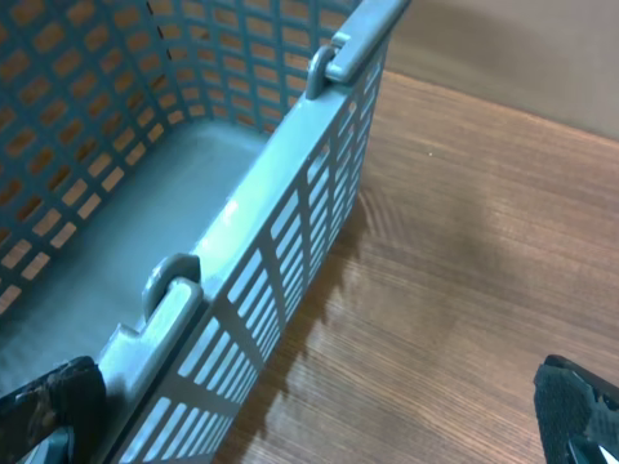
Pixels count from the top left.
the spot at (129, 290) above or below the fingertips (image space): above
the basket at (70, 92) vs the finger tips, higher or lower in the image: higher
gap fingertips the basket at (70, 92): 36.4 centimeters
